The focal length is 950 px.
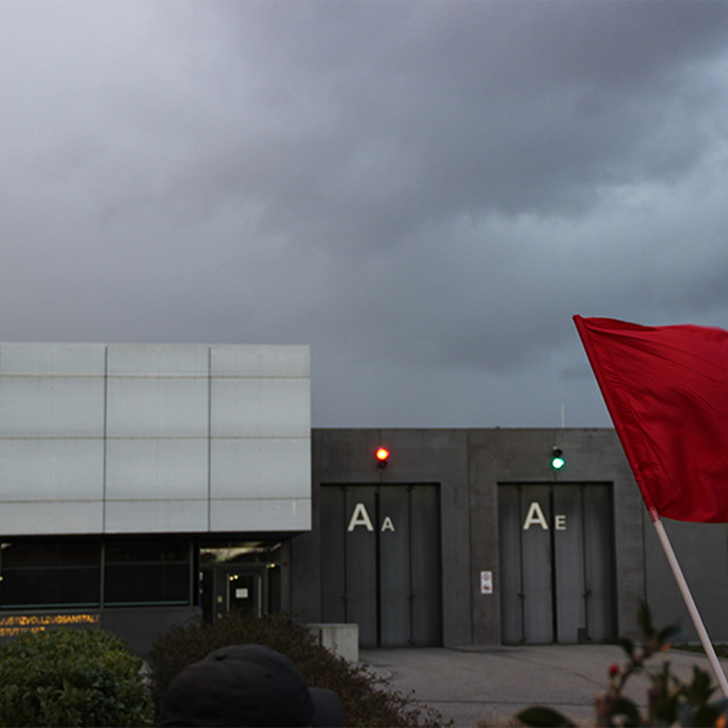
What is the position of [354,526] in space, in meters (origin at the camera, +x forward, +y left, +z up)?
(26.94, 0.28, -4.62)

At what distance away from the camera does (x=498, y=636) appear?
26.3 m

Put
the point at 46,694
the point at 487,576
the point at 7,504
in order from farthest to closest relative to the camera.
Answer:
1. the point at 487,576
2. the point at 7,504
3. the point at 46,694

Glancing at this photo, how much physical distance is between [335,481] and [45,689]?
1969 centimetres

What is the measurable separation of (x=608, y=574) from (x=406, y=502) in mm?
6270

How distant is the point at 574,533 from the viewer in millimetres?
27750

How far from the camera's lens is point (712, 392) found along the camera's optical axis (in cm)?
834

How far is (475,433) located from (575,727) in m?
26.2

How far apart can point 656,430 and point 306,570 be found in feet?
61.4

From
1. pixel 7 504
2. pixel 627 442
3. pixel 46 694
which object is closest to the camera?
pixel 46 694

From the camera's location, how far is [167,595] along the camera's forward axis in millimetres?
23859

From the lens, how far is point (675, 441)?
27.0ft

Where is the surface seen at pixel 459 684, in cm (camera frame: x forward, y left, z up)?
(1819, -182, -615)

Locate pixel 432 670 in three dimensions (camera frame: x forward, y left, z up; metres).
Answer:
(20.73, -1.50, -6.69)

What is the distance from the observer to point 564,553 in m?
27.6

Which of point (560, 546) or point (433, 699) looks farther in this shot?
point (560, 546)

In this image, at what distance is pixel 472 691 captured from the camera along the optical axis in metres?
17.1

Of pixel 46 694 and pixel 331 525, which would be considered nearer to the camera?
pixel 46 694

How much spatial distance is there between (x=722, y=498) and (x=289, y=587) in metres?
19.1

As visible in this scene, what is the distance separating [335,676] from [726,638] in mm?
22122

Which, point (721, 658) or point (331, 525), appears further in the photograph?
point (331, 525)

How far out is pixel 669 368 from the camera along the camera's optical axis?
8.48 m

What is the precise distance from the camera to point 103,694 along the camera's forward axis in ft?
24.2
